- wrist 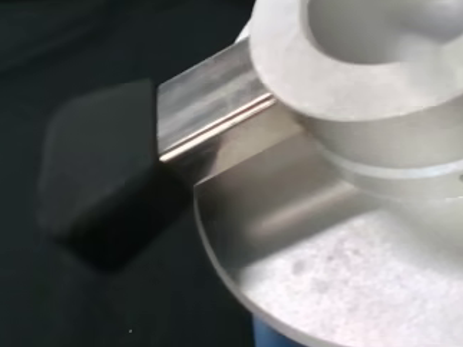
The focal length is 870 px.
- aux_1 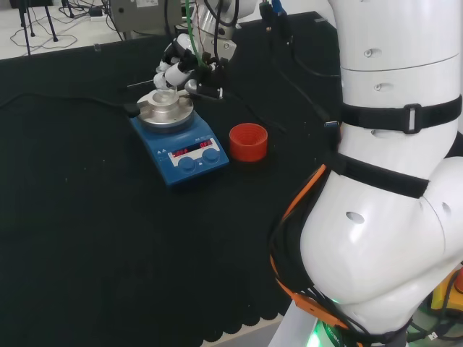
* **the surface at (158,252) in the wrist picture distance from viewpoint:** 34.8 centimetres
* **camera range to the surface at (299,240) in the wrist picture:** 18.4 centimetres
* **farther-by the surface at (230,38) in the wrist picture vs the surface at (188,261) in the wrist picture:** 6.9 centimetres
